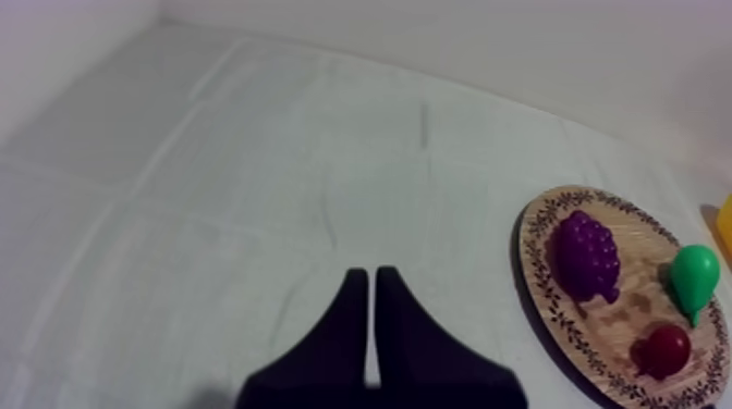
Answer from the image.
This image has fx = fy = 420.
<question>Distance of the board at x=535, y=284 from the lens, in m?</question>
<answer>0.359m</answer>
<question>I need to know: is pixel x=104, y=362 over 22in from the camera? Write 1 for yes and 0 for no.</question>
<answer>0</answer>
